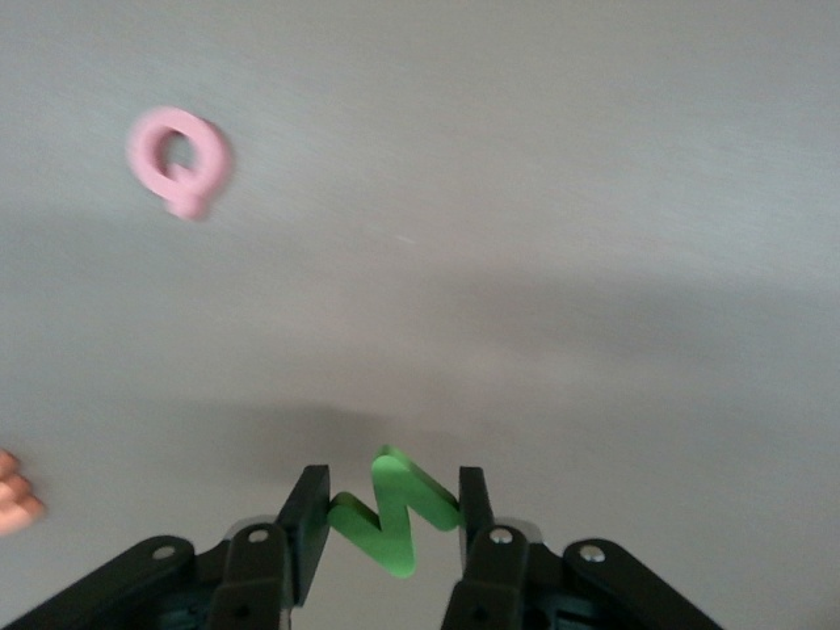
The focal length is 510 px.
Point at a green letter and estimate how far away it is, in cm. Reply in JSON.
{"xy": [394, 511], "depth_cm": 15.1}
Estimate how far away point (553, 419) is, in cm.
21.2
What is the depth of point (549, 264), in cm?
20.1
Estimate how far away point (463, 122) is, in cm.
19.2
